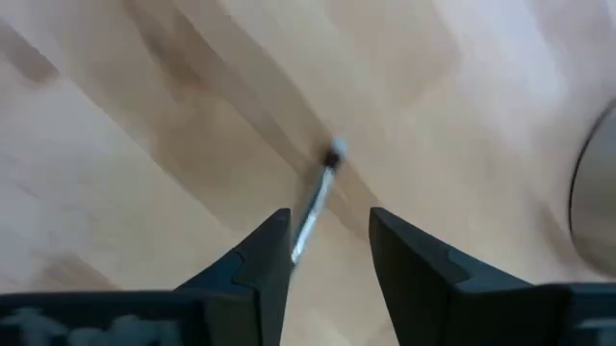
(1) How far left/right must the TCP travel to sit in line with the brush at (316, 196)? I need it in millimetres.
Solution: 6 mm to the left
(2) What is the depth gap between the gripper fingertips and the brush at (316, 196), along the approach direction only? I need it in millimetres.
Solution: 31 mm
